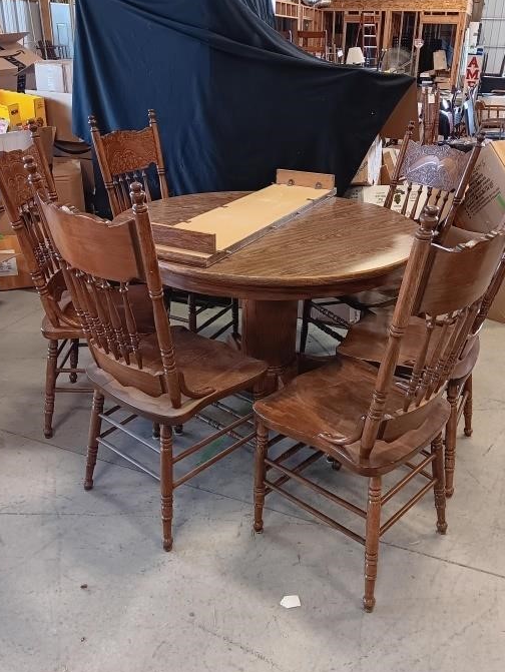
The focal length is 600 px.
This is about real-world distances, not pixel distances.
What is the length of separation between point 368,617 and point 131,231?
119 centimetres

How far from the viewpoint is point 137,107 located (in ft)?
11.1

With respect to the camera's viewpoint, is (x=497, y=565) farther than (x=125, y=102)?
No

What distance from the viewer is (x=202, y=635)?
1.60m

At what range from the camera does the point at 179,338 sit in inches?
82.0

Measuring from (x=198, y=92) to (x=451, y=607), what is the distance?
105 inches

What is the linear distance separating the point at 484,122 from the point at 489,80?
4.21 meters

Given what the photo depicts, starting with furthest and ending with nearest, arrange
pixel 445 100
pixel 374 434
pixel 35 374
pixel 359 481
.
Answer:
pixel 445 100, pixel 35 374, pixel 359 481, pixel 374 434

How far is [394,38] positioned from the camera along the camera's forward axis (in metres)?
12.0

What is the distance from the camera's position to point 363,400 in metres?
1.78

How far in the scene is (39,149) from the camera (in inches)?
97.8

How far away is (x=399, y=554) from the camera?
6.08ft

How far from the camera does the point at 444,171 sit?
2.50m

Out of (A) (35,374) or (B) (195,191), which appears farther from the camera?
(B) (195,191)

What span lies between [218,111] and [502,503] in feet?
7.68

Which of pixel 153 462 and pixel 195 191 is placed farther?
pixel 195 191

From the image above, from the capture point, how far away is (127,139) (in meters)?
2.72

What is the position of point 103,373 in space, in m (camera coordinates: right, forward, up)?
(-0.46, 1.89, -0.11)

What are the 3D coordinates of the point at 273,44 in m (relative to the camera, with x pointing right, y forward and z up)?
(0.11, 3.19, 1.57)

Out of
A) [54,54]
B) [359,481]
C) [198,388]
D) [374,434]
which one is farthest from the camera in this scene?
[54,54]

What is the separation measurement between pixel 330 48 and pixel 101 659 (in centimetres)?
1155

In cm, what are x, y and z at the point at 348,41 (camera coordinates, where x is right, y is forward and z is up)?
(199, 1230, 613)

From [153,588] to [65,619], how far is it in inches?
9.5
